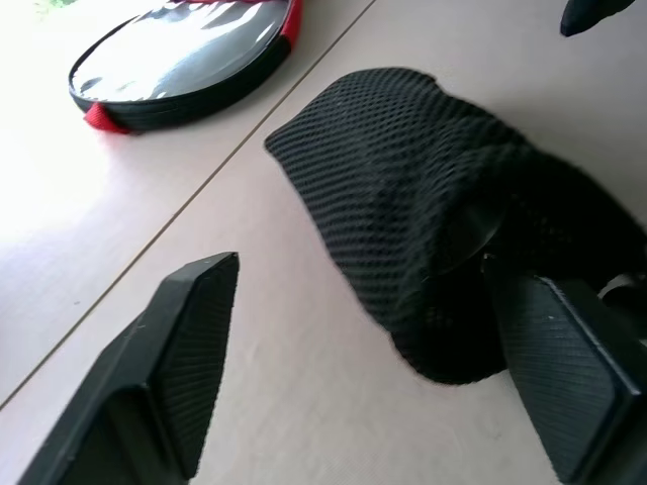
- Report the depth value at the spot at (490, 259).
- Around 9.7 centimetres
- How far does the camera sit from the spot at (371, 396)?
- Around 12.8 centimetres
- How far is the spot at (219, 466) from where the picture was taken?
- Around 12.3 centimetres
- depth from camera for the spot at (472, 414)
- Around 11.7 centimetres
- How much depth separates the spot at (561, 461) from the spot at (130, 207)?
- Around 14.6 centimetres
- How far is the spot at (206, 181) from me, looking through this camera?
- Around 21.6 centimetres
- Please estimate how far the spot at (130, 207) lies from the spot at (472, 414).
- Around 19.1 centimetres
